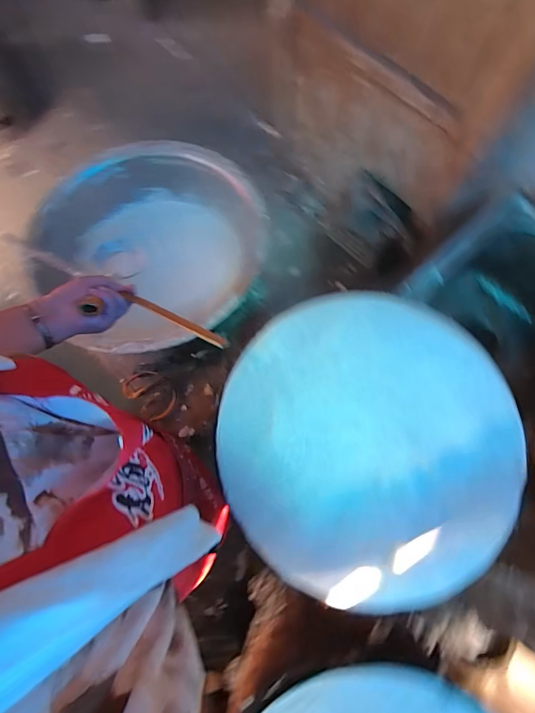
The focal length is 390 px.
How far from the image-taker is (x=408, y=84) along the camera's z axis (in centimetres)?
99.6

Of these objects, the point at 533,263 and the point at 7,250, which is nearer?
the point at 533,263

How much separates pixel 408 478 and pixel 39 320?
0.483 metres

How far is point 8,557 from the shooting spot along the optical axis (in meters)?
0.214

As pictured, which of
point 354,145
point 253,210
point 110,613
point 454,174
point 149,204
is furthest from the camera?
point 354,145

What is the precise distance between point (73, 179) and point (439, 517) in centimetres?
100.6

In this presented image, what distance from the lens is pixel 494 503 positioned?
0.463 m

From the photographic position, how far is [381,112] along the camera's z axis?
44.12 inches

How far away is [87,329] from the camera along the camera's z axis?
525 millimetres

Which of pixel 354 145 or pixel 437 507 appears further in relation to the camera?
pixel 354 145

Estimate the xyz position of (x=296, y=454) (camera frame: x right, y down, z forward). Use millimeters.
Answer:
(36, 123, 495)

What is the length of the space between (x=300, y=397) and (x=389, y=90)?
0.967 m

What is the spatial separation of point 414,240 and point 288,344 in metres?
0.917

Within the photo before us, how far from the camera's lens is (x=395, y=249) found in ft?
4.337

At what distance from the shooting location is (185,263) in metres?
0.976

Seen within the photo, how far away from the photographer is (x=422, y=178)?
3.987 feet

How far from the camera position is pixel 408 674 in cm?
44.4

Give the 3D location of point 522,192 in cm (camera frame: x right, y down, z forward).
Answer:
(51.6, -33.3, 79.7)

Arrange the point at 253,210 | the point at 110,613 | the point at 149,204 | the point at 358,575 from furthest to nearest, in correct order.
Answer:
the point at 149,204 > the point at 253,210 > the point at 358,575 > the point at 110,613

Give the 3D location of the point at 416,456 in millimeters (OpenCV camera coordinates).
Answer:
(178, 120, 472)

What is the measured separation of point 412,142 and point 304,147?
0.543 meters

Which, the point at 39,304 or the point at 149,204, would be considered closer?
the point at 39,304

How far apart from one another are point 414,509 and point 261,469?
0.187 metres
